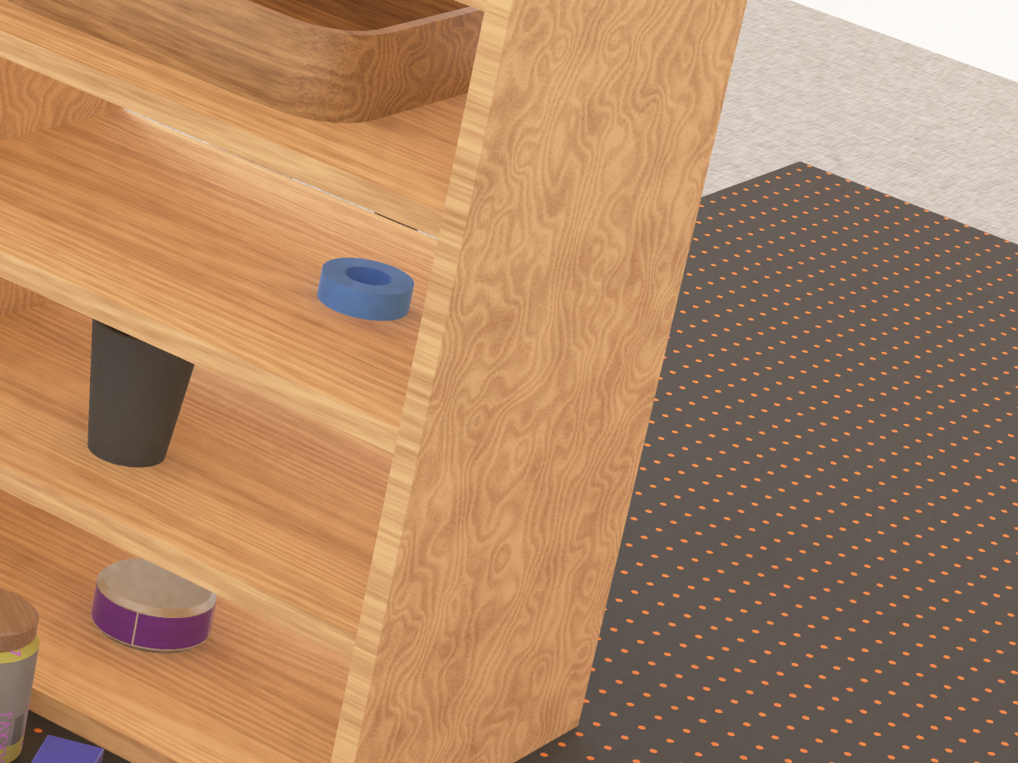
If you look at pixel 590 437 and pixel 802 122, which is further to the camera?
pixel 802 122

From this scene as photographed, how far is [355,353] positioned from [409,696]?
0.224 metres

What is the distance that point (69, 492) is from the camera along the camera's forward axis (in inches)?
93.75

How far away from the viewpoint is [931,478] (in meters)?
3.142

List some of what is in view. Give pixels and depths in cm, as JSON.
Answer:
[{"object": "can", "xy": [151, 608], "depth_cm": 249.6}, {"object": "cup", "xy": [132, 398], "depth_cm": 241.2}]

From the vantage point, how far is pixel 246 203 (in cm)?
253.8

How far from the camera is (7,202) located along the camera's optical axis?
244.5cm

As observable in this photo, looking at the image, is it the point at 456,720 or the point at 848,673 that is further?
the point at 848,673

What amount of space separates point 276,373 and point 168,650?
1.071 feet

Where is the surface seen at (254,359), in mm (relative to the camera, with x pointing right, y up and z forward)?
(-160, 14, 2276)

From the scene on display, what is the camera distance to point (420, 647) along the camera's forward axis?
91.10 inches

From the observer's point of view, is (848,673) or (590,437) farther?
(848,673)

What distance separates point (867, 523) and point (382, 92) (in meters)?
0.872

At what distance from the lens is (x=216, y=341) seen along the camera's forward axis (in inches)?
90.18

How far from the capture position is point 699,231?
3.628m

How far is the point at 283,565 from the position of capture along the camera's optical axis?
7.690ft

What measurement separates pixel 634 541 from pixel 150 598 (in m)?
0.520

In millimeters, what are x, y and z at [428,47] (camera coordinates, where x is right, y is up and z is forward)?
(-52, 216, 2326)
